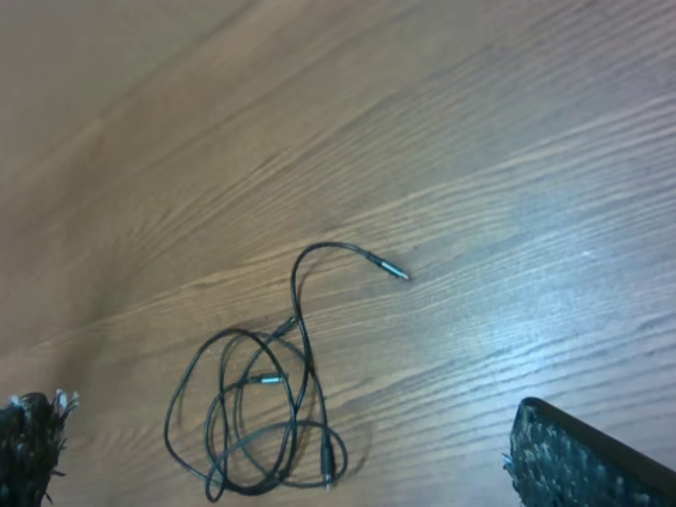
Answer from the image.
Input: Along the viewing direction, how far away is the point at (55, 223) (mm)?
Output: roughly 774 millimeters
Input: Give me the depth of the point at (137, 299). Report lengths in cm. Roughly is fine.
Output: roughly 63 centimeters
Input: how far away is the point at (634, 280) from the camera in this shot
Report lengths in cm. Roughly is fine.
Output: roughly 37 centimeters
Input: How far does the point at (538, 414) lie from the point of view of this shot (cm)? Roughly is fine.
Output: roughly 9 centimeters
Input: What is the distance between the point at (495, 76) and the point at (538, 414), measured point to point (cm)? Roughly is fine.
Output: roughly 43 centimeters
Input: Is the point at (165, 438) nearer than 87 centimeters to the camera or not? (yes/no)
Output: yes
